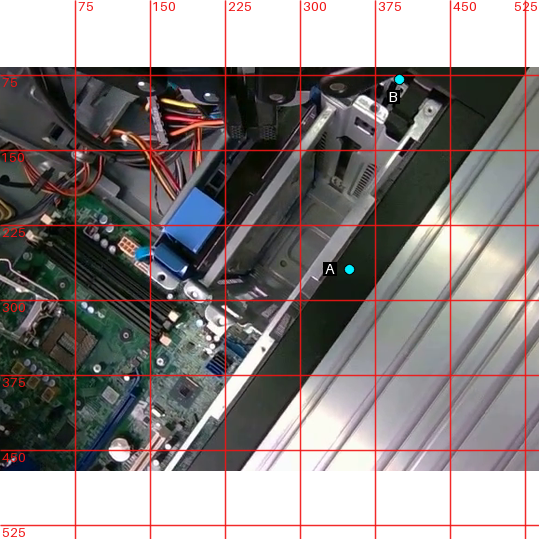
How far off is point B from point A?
about 88 mm
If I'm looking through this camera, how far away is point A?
about 155 mm
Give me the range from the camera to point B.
about 160 mm
